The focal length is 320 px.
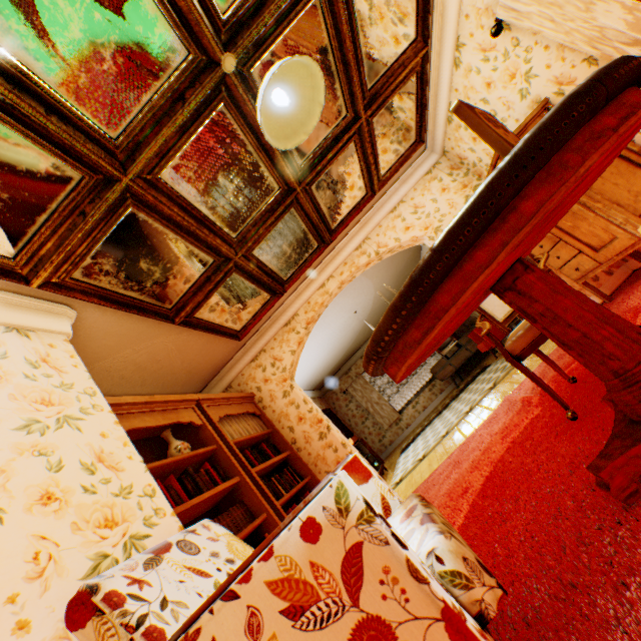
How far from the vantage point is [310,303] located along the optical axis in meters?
5.08

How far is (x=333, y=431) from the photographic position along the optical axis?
4609 mm

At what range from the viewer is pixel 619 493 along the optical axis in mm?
1259

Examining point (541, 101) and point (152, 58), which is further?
point (541, 101)

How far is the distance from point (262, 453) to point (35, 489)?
9.52 ft

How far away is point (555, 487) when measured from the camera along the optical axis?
5.79ft

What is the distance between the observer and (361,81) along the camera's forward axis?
10.0ft

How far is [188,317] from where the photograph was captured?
364cm

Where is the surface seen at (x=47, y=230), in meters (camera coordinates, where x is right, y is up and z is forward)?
(-1.75, 0.57, 2.05)

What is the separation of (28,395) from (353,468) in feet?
6.12

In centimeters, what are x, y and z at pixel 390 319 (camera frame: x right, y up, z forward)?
(24, 0, 112)

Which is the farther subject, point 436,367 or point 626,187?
point 436,367

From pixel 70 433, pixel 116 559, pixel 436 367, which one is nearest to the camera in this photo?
pixel 116 559

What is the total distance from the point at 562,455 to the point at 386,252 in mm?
3587

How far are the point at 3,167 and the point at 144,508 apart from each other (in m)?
2.01

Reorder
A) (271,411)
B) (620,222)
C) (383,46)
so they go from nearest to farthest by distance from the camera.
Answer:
(620,222), (383,46), (271,411)

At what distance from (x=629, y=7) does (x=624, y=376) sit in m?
2.54

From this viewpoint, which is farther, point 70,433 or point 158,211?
point 158,211

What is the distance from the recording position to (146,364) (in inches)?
147

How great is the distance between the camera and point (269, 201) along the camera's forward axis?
3.29 metres

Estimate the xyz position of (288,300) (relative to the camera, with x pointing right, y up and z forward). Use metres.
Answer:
(-0.50, 0.31, 5.06)

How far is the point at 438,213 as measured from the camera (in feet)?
15.7

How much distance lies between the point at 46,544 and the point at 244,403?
329 centimetres
